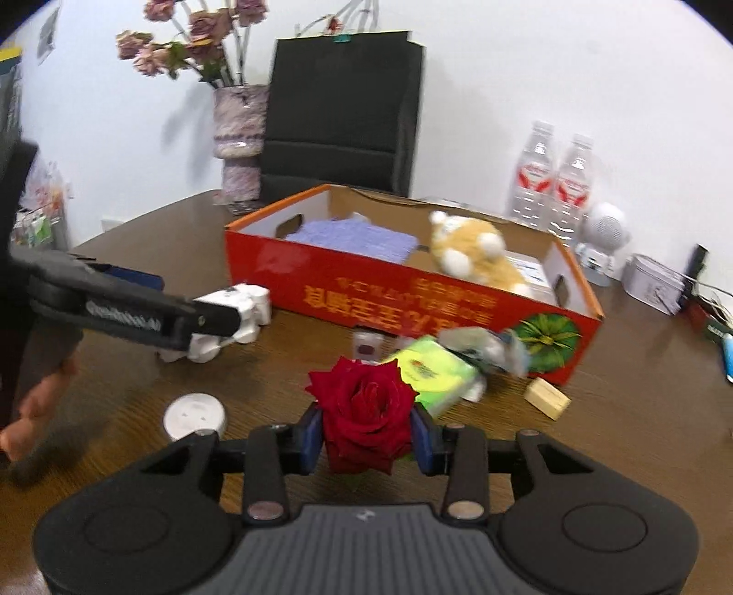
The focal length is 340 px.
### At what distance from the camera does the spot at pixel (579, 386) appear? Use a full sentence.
The z-distance from the camera to the spot at pixel (579, 386) is 0.260 m.

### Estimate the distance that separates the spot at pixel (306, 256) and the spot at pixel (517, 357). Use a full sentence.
distance from the spot at pixel (306, 256) to the spot at pixel (517, 357) is roughly 0.177 m

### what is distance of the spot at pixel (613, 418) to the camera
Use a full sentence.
Along the camera's viewing axis, the spot at pixel (613, 418) is 0.228 m out.

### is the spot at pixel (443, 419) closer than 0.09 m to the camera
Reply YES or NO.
NO

